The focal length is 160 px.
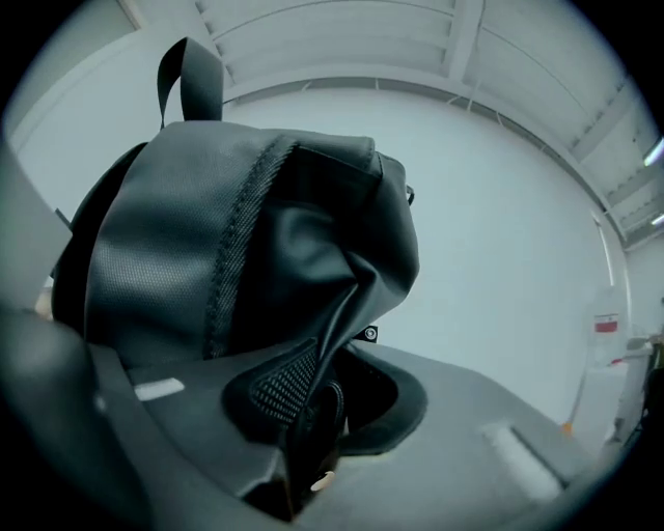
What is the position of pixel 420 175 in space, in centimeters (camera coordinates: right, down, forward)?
(37.0, -36.5, 55.1)

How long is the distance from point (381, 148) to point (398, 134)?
0.184 meters

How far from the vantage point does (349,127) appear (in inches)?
25.51

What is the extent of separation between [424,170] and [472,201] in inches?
9.96

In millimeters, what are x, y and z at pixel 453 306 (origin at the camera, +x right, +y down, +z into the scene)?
(387, 136, 414)

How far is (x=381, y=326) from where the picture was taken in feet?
1.331

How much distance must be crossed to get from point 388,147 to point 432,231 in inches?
17.27

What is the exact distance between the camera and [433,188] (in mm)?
535

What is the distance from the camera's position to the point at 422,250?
466mm

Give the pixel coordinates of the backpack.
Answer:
(240, 240)

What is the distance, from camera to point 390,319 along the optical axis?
41.0 cm

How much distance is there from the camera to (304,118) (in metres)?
0.700

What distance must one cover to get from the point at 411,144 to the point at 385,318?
79.0 cm

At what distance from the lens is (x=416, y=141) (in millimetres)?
611

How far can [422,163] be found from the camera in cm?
57.1
